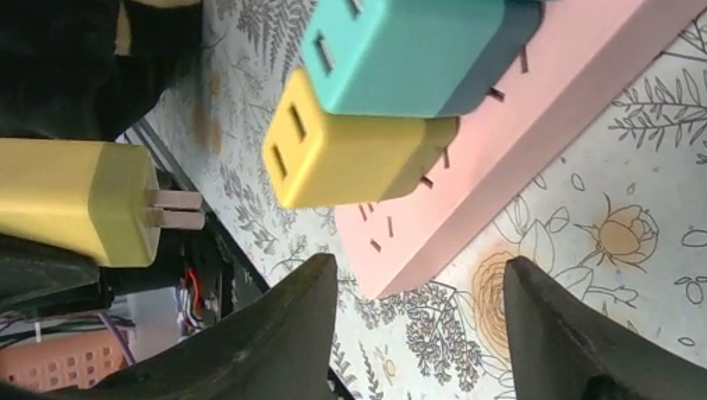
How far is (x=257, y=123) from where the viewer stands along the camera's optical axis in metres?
0.391

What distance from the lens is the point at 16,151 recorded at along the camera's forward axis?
0.190 metres

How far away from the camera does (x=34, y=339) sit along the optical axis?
2.795 ft

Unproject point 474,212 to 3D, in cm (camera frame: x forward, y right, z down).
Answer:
(19.1, 3.9, 0.4)

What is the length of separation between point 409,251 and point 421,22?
0.096 metres

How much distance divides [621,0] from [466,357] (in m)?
0.148

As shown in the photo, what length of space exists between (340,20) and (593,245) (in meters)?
0.097

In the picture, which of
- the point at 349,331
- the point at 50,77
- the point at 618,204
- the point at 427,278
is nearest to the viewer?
the point at 618,204

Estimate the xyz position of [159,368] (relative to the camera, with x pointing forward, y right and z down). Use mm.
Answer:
(82, -25, 22)

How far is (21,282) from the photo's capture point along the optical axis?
20.7 centimetres

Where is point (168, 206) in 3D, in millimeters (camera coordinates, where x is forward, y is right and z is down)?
(210, -61, 2)

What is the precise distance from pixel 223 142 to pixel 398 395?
0.248 m

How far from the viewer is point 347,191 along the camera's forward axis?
18.0 centimetres

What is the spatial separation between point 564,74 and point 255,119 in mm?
278

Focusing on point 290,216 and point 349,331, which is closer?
point 349,331

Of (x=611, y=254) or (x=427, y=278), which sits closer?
(x=611, y=254)

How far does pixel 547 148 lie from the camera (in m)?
0.167

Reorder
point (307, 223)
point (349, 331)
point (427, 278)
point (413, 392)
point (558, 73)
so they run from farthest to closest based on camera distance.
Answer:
point (307, 223) → point (349, 331) → point (413, 392) → point (427, 278) → point (558, 73)

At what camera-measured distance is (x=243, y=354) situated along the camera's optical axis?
0.283 feet

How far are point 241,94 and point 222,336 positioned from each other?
33.4 centimetres

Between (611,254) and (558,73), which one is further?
(611,254)

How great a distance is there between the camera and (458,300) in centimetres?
23.0

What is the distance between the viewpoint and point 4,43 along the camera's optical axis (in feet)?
1.305
